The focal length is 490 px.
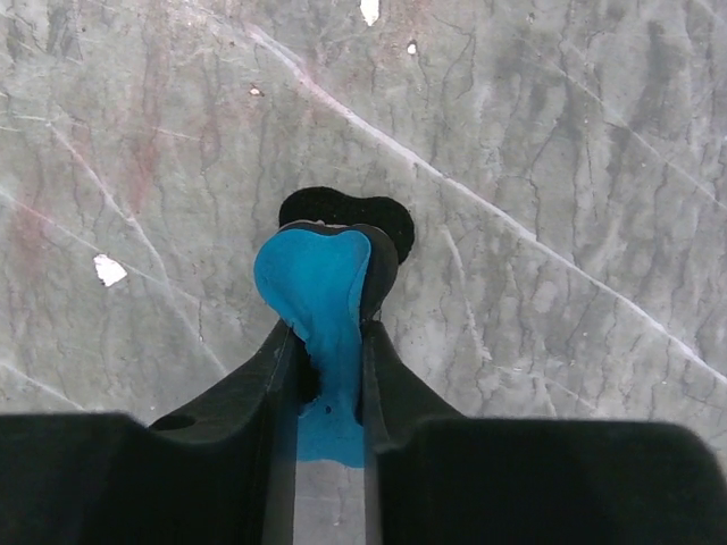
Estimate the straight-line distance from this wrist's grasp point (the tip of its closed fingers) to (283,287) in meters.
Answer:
0.031

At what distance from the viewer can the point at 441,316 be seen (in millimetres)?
155

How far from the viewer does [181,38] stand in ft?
0.426

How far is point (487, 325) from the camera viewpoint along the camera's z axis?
157 mm

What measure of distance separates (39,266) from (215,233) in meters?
0.055

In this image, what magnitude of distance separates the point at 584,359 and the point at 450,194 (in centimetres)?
7.1

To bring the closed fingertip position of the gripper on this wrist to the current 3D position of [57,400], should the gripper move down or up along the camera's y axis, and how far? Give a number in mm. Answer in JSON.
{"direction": "down", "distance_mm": 24}

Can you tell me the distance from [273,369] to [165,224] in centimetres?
6.7

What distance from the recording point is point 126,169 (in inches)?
5.47

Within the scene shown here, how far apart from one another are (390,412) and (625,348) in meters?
0.113

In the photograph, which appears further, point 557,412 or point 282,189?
point 557,412

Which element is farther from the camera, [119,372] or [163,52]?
[119,372]

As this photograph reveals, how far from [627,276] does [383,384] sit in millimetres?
100

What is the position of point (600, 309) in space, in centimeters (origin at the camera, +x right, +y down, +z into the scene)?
(7.5, 1.2, 15.7)

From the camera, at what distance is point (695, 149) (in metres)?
0.144

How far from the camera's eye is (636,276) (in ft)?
0.506

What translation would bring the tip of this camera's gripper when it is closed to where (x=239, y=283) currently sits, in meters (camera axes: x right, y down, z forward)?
(-0.029, -0.015, 0.001)

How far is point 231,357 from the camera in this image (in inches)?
6.16

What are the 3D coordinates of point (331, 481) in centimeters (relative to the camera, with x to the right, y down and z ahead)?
(-0.3, 2.1, 5.0)

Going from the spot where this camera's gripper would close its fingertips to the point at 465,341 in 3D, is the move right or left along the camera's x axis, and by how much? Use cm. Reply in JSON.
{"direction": "right", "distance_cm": 4.1}

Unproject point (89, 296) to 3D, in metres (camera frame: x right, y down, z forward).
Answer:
(-0.084, 0.007, 0.149)

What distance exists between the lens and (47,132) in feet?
0.443

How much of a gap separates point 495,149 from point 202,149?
0.274 feet

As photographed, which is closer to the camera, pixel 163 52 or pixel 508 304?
pixel 163 52

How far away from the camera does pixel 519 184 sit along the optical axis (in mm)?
145
